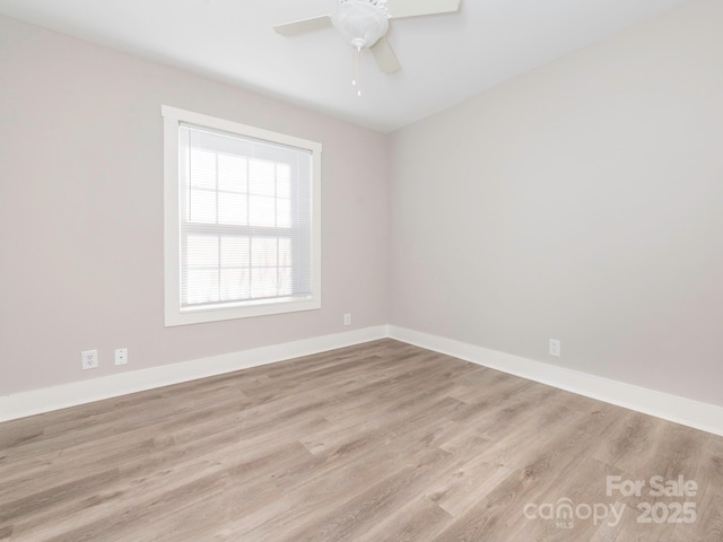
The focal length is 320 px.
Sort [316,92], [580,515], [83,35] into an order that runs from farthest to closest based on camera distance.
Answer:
[316,92] > [83,35] > [580,515]

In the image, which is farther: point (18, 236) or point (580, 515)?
point (18, 236)

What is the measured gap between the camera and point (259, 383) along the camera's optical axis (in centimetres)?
266

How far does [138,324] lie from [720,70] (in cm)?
422

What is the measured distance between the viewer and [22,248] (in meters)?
2.11

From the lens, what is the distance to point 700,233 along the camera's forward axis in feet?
6.41

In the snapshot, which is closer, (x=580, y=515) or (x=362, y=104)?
(x=580, y=515)

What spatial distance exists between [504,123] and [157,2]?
273cm

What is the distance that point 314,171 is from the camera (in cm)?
345

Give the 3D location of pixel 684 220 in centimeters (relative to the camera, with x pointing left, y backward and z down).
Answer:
(-202, -201, -31)

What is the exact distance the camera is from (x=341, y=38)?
7.50 ft

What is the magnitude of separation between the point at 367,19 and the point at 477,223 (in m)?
2.00

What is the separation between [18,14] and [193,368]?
8.79 ft

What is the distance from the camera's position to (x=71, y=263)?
2.27m

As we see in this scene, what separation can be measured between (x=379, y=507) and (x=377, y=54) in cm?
267

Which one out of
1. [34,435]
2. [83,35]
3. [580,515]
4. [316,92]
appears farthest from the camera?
[316,92]

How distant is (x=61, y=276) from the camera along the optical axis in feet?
7.32

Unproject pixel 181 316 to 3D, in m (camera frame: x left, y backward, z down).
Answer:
(1.51, -2.68, 0.38)

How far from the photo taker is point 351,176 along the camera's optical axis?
3770 millimetres

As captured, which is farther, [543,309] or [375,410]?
[543,309]

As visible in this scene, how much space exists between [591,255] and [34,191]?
155 inches

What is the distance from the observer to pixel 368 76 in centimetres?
276

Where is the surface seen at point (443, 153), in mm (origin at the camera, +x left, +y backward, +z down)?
(-884, -3461, -1274)
